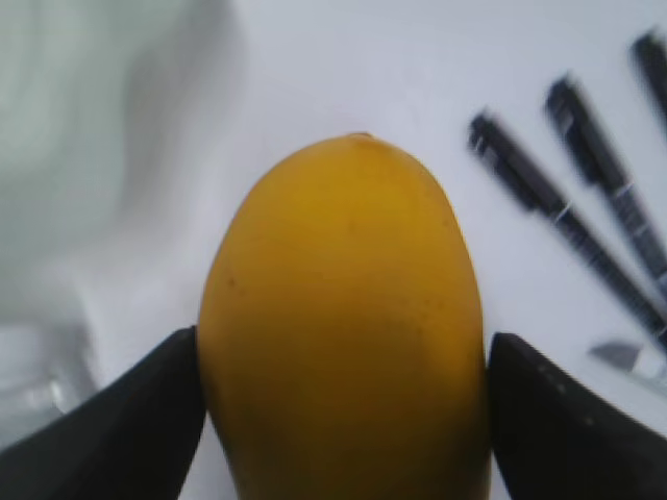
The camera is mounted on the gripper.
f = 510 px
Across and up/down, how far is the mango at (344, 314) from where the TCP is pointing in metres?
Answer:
0.001 left, then 0.031 up
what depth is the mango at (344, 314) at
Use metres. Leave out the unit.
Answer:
0.089
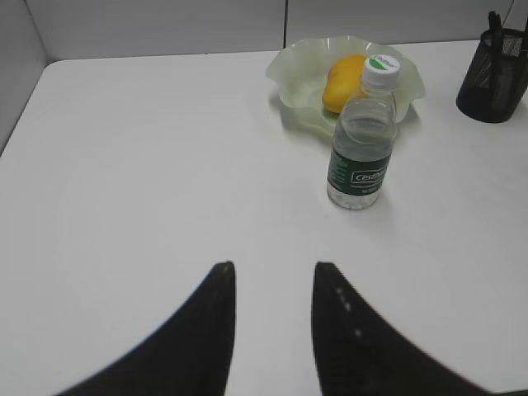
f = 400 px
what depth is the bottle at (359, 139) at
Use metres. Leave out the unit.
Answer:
0.392
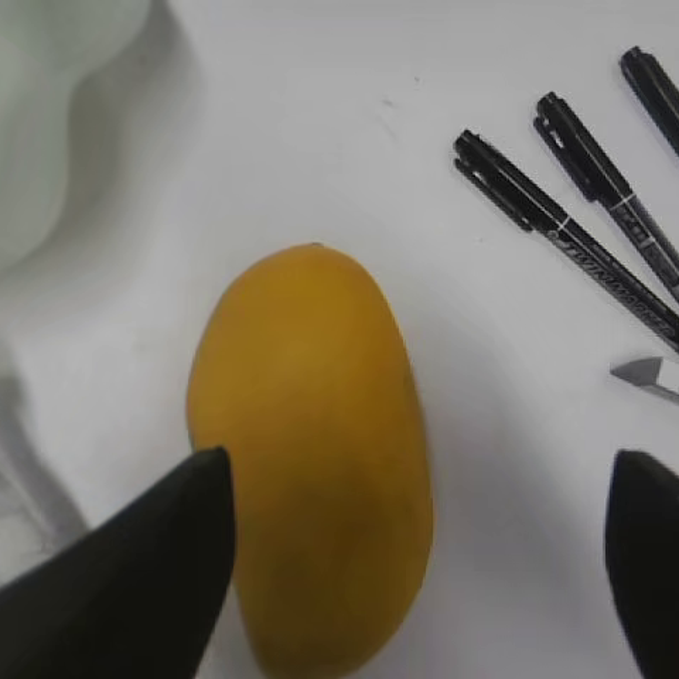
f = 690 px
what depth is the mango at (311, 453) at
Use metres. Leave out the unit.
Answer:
0.181
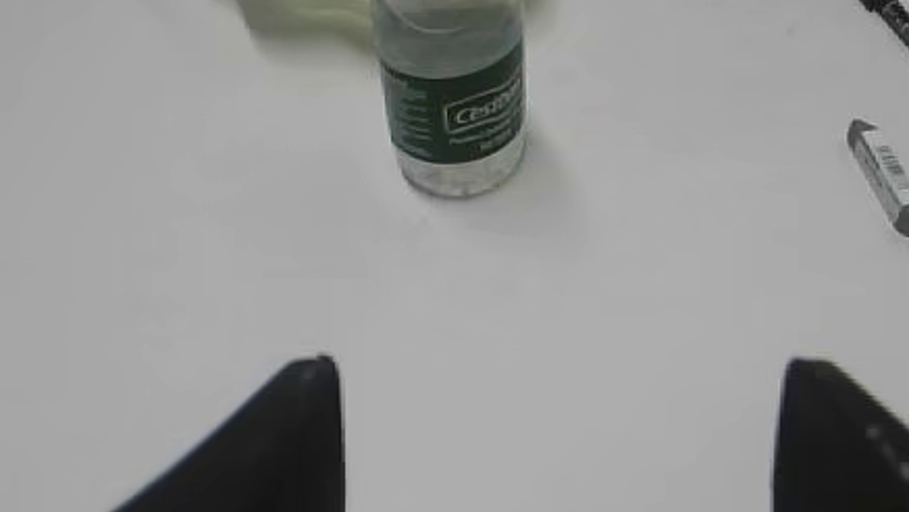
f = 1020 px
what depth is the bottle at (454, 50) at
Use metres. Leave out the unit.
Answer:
0.400
